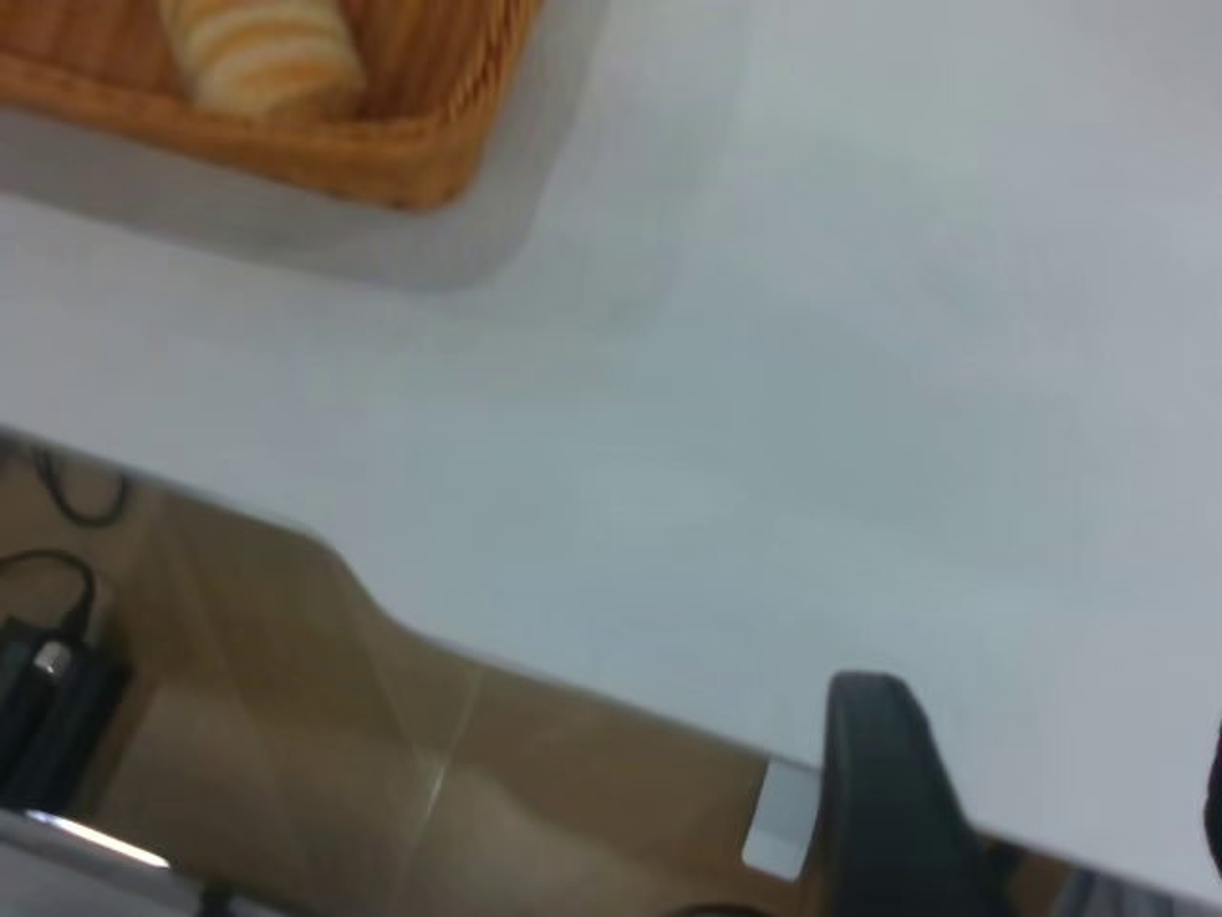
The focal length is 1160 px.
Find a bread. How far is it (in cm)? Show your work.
Position in the image: (260, 56)
Edge pixels: (174, 62), (359, 62)
Size in pixels = 359 - 174 = 185 px
True size ~ 6.8 cm
Distance = focal length * true size / size in pixels = 1160 * 6.8 / 185 = 42.6 cm
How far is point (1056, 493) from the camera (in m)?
0.44
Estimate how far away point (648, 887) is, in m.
1.35
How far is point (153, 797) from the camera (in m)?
1.38
